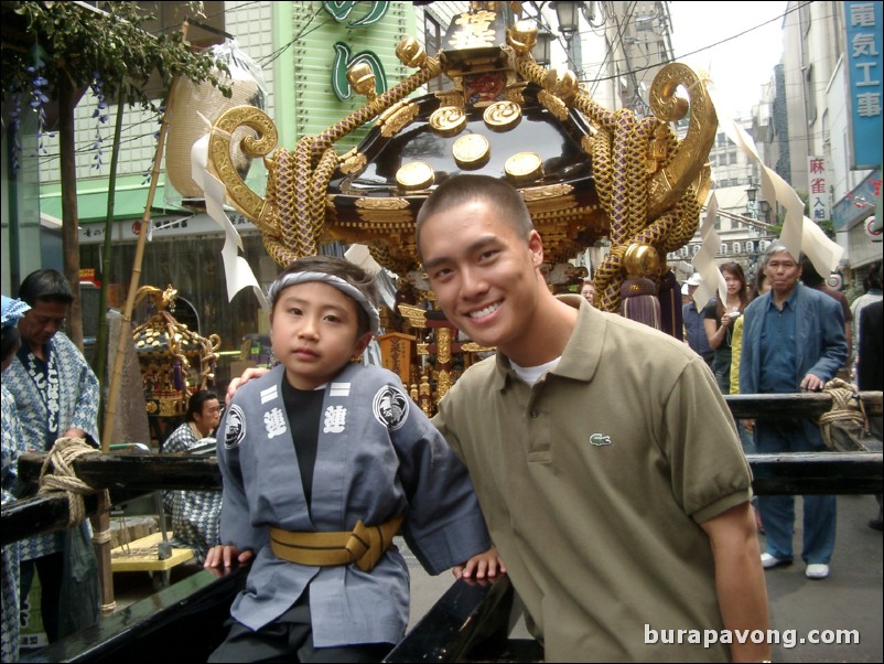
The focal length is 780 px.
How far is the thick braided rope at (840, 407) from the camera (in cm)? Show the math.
Opposite edges: (841, 378), (841, 427)
Actual size: about 13.7 cm
Apparent size = 427 - 378 = 49 px
Distance from the camera = focal length * actual size / apparent size = 780 * 13.7 / 49 = 218.1 cm
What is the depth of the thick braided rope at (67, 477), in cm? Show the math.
Opposite edges: (67, 436), (67, 527)
Actual size: about 24.2 cm
Apparent size = 527 - 436 = 91 px
Distance from the camera = focal length * actual size / apparent size = 780 * 24.2 / 91 = 207.4 cm
